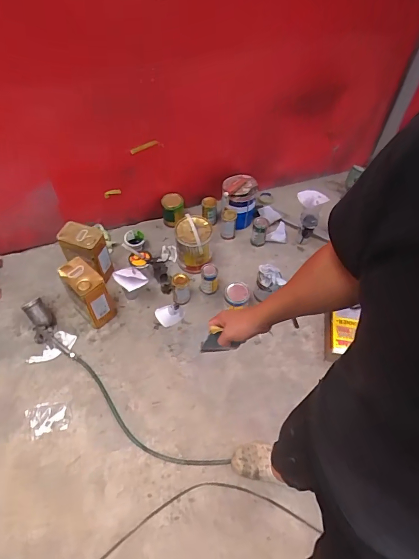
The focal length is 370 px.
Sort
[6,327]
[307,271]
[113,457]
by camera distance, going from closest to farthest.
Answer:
[307,271] → [113,457] → [6,327]

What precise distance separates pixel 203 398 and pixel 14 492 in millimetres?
663

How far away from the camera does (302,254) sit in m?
1.752

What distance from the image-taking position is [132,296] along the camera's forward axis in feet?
5.186

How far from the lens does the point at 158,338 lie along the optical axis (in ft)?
4.861

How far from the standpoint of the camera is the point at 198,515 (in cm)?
113.7

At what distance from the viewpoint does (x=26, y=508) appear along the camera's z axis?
3.724 feet

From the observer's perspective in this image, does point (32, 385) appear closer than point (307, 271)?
No

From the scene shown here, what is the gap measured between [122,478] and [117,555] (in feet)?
0.648

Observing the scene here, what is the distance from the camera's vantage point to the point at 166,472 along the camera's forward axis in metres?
1.203

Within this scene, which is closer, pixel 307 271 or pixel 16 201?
pixel 307 271

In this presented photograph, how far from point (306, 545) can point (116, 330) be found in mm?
970

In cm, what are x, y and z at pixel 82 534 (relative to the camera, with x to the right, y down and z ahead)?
(-37.7, 75.4, 109.9)

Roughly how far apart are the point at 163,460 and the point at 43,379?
0.528 meters

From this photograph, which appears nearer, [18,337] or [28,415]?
[28,415]

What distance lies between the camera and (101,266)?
5.074 feet

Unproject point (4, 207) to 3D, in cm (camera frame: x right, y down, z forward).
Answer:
(-87.6, -30.6, 158.9)

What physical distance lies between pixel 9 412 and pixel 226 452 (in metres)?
0.786

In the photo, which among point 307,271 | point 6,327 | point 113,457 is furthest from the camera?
point 6,327

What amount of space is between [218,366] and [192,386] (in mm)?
128

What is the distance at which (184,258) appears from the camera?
1.542m

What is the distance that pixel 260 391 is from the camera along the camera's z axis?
1.381 meters

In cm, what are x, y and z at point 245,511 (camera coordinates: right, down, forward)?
(11.1, 71.7, 115.0)
